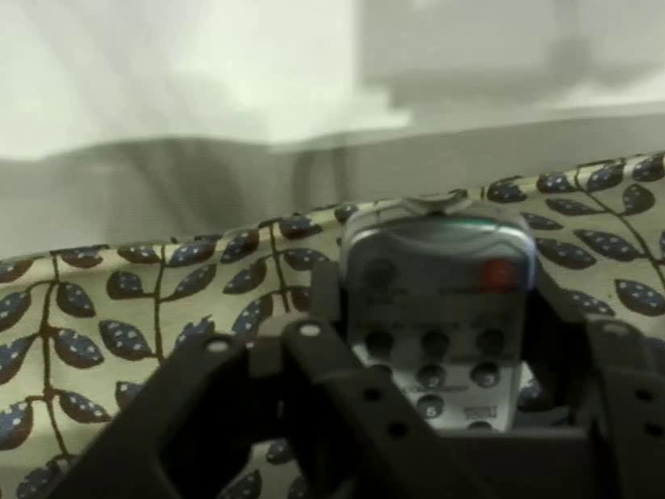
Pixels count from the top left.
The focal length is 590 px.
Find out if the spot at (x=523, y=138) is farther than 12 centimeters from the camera yes
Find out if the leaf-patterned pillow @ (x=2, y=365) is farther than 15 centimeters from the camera yes
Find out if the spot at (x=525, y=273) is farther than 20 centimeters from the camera no
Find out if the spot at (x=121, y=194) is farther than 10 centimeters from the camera yes
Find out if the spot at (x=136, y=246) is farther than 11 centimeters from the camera yes
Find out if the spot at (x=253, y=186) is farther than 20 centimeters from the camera yes
